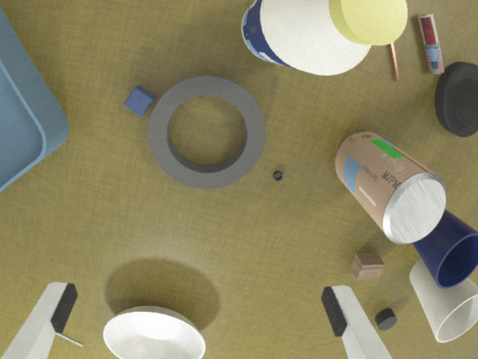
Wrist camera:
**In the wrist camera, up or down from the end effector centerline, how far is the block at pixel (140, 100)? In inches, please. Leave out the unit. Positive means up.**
0.5

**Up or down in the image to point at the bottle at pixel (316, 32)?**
up

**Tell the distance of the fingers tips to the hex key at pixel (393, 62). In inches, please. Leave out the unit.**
12.4

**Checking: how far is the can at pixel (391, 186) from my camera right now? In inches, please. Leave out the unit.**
8.1

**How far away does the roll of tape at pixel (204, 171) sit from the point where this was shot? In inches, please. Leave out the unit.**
12.1

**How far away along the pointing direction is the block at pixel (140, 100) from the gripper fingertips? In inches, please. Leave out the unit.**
8.8

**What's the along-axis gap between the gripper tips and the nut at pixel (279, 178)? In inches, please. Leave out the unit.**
9.3

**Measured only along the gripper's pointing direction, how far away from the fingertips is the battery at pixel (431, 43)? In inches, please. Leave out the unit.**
8.7

